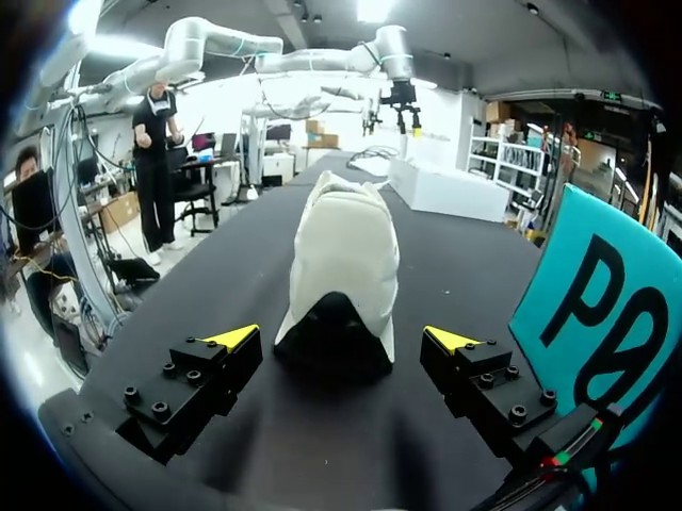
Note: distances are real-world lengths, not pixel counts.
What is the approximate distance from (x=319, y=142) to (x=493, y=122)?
374.2cm

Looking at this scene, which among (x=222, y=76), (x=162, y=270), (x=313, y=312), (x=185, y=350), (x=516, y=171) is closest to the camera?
(x=185, y=350)

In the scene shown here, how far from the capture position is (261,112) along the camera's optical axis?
1.625m

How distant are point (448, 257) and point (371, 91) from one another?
1.702m

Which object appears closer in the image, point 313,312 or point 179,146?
point 313,312

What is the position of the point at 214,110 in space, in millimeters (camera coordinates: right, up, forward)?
(-2770, 3057, 3606)

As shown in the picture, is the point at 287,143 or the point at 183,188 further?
the point at 287,143

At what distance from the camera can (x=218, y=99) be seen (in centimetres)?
352.8

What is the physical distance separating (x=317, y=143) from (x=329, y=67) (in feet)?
12.384

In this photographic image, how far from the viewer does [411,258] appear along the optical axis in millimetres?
309

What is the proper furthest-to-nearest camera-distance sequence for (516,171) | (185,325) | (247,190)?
1. (516,171)
2. (247,190)
3. (185,325)

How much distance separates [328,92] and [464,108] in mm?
4139

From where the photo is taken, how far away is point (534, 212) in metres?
2.102

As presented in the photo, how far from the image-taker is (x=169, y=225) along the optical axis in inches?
65.10

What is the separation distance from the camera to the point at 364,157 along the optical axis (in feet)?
3.888

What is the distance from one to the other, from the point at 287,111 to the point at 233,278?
1.867 metres

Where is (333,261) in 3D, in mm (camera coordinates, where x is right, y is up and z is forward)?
(-5, -5, 115)

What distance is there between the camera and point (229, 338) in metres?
0.086

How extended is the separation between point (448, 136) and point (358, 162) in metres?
3.733

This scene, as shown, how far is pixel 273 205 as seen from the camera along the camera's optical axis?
0.486 meters

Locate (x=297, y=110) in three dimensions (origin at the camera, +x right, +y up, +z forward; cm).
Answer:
(-35.4, 111.6, 151.4)

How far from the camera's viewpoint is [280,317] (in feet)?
0.630

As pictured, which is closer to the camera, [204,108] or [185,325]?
[185,325]
